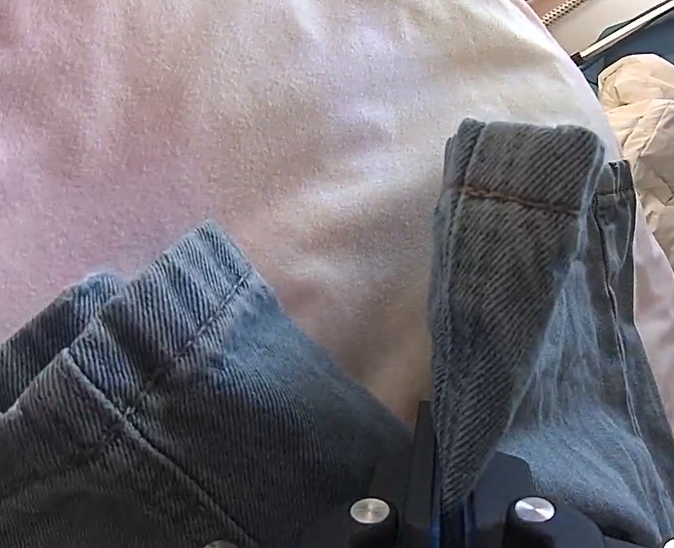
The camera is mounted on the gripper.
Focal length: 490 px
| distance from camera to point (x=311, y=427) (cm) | 10 |
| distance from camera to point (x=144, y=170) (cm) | 11 |
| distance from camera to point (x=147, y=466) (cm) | 8 |
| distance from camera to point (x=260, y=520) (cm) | 9 |
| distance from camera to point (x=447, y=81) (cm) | 19 |
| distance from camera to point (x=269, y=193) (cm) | 14 |
